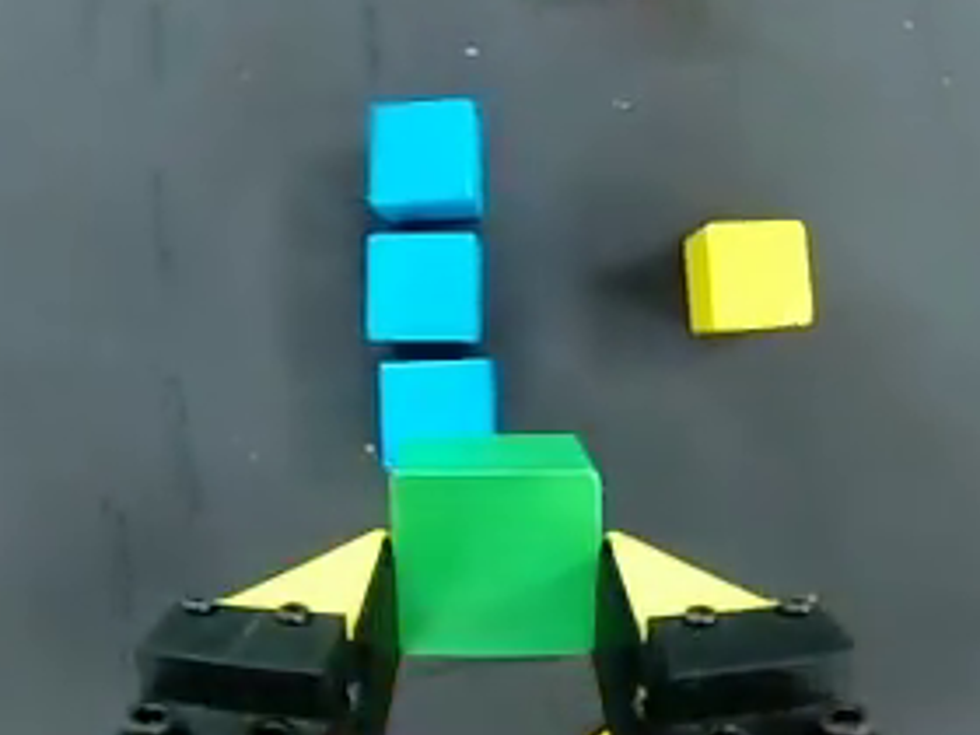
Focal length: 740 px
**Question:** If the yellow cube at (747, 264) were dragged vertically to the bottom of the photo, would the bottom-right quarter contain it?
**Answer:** yes

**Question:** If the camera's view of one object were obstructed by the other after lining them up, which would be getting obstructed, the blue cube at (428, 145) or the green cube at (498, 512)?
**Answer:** the blue cube

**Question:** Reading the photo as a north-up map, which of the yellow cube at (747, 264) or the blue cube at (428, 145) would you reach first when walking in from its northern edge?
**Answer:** the blue cube

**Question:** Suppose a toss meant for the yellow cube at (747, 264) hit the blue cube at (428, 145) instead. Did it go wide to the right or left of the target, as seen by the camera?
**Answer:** left

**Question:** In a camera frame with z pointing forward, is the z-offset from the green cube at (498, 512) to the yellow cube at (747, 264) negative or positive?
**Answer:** positive

